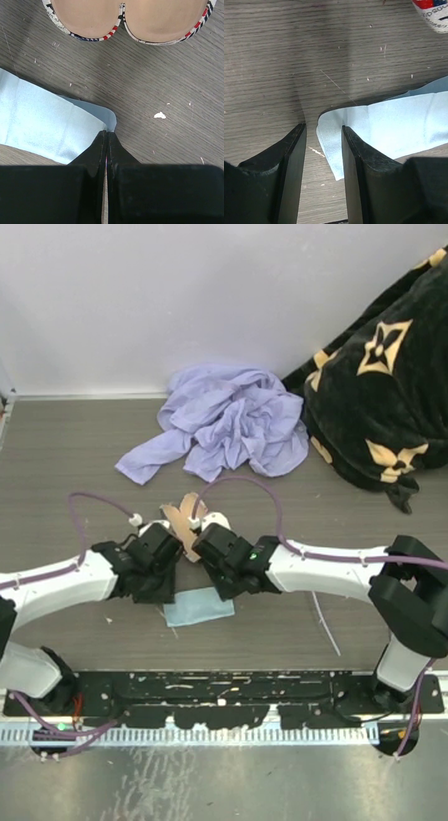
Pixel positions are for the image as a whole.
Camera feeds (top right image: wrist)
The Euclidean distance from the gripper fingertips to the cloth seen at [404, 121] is 7 cm.
